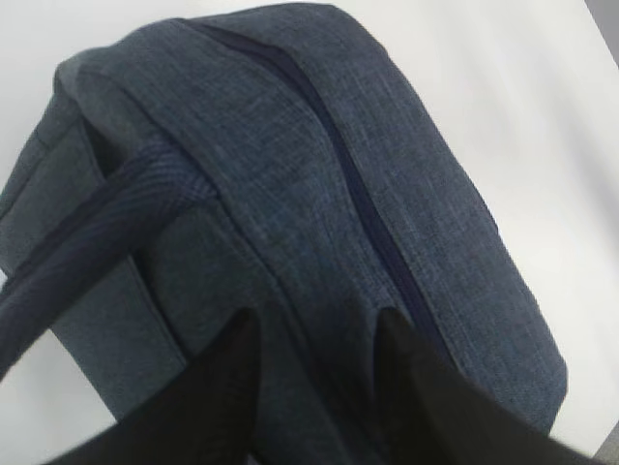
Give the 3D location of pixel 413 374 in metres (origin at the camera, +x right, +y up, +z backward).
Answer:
(0.018, -0.029, -0.088)

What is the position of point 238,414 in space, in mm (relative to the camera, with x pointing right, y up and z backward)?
(-14, -37, -90)

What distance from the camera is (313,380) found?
0.10 m

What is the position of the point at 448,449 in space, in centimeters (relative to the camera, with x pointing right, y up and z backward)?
(1.9, -3.2, -6.6)

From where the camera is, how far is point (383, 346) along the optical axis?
0.11 m

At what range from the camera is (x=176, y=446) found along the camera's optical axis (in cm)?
6.4

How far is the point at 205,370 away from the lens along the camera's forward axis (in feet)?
0.28

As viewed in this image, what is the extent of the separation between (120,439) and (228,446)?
0.070ft

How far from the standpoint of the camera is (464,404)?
0.254 ft

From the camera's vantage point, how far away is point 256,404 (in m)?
0.11

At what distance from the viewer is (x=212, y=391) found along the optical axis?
0.262 ft

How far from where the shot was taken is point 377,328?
0.12 meters

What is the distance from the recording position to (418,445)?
3.26 inches
